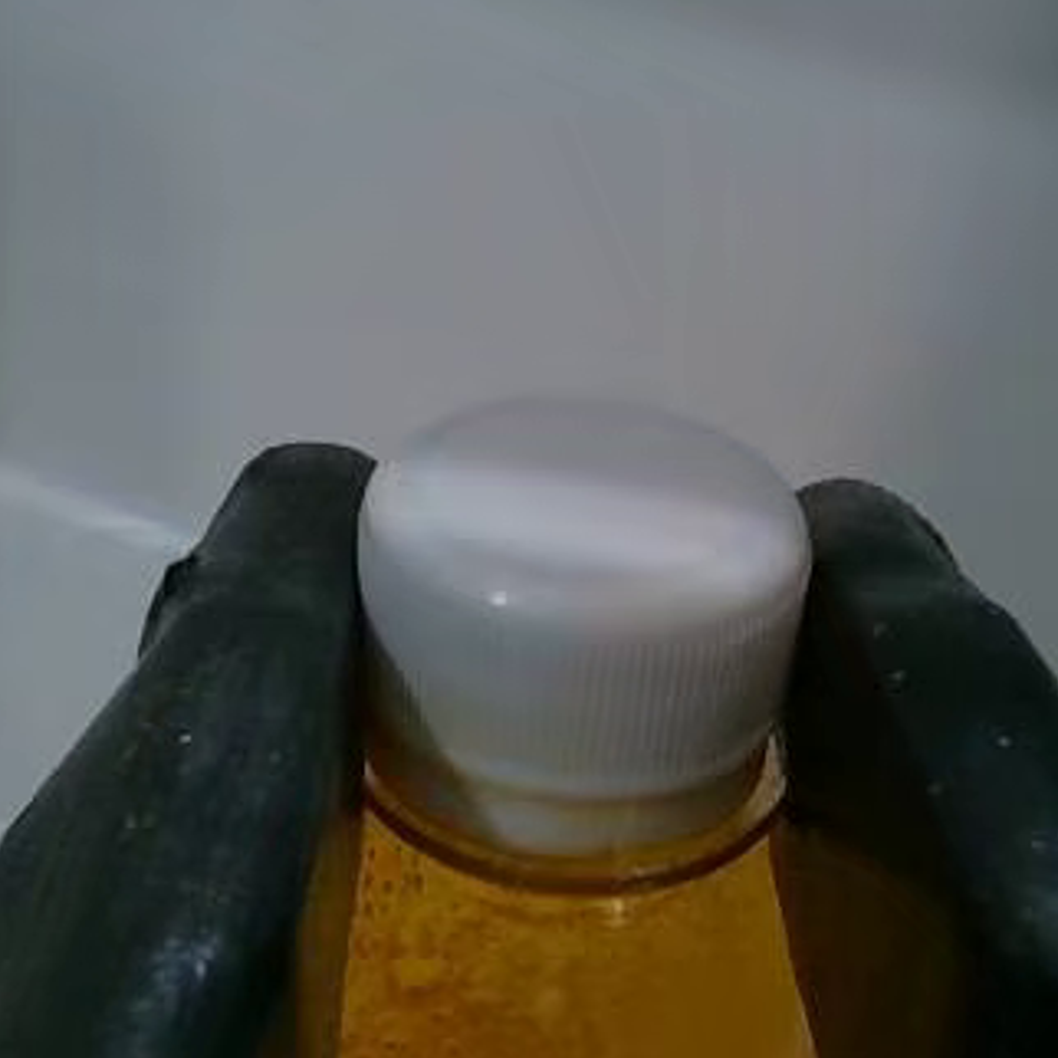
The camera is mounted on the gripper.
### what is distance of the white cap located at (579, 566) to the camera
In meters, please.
0.074 m.

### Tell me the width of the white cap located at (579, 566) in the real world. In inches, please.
1.0 in.

